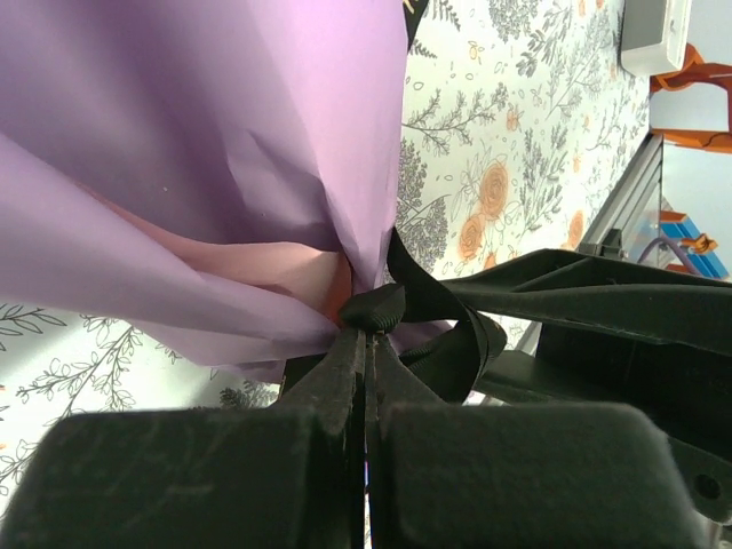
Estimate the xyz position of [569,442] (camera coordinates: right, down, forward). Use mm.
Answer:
(15, 12, 32)

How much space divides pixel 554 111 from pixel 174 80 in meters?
0.34

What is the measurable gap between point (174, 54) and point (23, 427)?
119 mm

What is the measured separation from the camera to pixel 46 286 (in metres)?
0.10

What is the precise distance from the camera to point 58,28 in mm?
109

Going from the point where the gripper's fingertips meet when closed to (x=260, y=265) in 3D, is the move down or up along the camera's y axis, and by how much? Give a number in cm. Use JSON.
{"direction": "up", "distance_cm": 2.2}

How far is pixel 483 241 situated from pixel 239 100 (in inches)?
9.39

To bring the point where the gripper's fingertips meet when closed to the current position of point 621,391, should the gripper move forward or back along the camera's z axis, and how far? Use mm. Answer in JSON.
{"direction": "forward", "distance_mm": 34}

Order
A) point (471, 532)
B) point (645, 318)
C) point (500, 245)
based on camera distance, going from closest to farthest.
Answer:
point (471, 532), point (645, 318), point (500, 245)

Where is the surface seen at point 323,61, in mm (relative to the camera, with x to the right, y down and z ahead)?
(-10, -56, 116)

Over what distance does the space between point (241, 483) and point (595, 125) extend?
501 millimetres

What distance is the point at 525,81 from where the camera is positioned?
12.70 inches

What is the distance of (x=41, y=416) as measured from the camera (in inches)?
5.48

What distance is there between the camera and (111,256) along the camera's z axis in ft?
0.33

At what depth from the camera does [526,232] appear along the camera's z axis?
1.206ft

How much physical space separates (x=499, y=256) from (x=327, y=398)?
0.929ft

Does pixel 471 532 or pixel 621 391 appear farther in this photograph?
pixel 621 391

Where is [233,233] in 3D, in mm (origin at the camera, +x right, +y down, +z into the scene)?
(-39, -13, 137)

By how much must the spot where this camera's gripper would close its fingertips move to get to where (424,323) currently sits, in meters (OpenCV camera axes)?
(0.023, -0.001, 0.021)

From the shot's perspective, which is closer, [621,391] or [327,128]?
[327,128]

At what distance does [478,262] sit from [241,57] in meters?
0.24

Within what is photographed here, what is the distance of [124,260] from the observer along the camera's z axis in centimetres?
10.3

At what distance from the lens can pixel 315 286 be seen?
0.14 m

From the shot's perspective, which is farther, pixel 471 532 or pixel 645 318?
pixel 645 318

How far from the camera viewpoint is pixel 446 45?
0.25 m

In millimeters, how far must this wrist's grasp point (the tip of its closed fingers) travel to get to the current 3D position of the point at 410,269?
32

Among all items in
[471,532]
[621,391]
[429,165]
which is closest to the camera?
[471,532]
